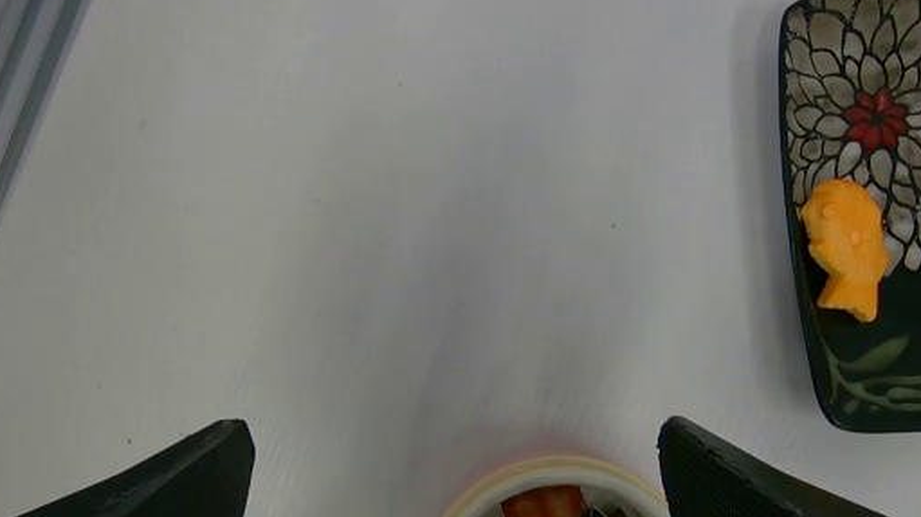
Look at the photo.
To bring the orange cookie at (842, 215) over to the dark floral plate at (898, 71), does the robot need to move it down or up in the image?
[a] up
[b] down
[a] up
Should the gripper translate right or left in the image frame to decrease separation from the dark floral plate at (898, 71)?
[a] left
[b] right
[b] right
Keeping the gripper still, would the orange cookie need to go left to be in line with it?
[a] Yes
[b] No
[a] Yes
